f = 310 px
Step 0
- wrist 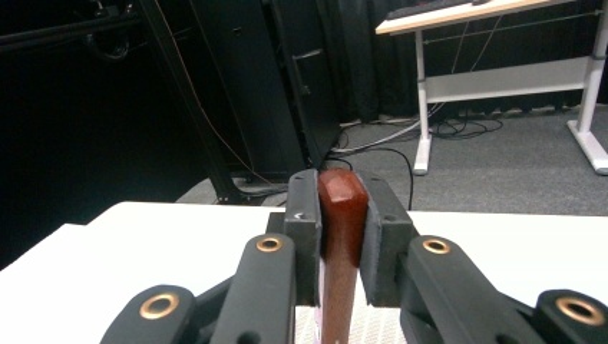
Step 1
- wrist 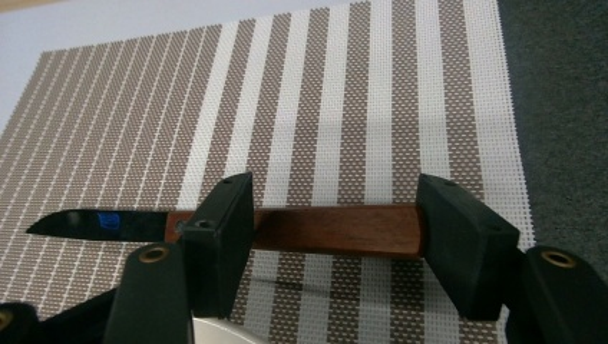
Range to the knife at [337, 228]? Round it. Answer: 0.1 metres
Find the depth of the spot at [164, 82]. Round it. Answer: 0.2 metres
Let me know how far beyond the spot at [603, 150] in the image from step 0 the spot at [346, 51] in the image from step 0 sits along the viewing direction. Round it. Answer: 0.6 metres
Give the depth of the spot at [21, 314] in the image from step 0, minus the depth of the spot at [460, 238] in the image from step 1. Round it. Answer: 0.3 metres
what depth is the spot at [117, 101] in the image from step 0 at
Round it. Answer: 1.2 metres
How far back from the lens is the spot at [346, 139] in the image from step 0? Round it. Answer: 2.1 metres
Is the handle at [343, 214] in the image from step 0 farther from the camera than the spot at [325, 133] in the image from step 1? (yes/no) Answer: No
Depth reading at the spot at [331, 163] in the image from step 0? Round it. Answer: 1.9 metres
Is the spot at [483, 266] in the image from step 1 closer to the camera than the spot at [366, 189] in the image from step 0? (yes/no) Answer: Yes
